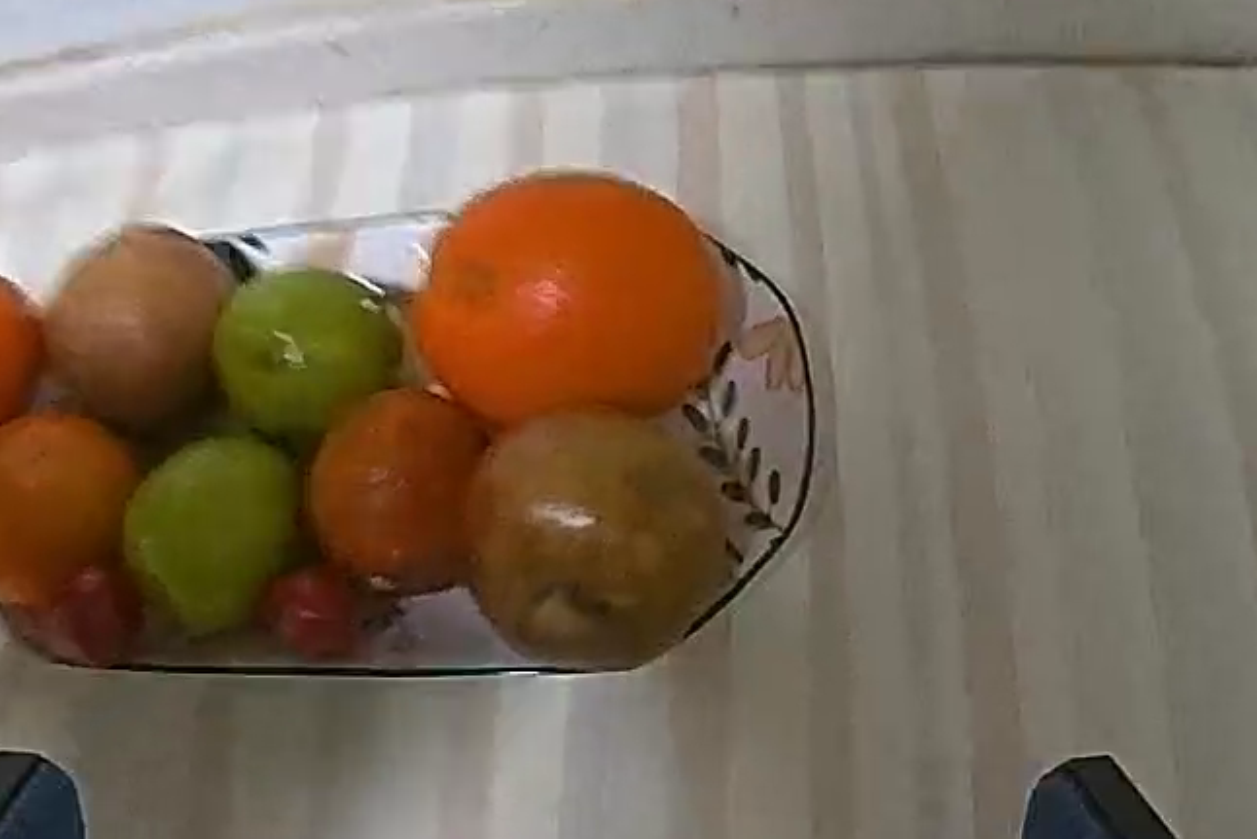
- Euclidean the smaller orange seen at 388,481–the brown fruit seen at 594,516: 0.062 metres
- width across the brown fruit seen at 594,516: 0.060 metres
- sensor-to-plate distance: 0.345 metres
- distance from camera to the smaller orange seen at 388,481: 0.307 metres
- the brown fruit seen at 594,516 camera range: 0.273 metres
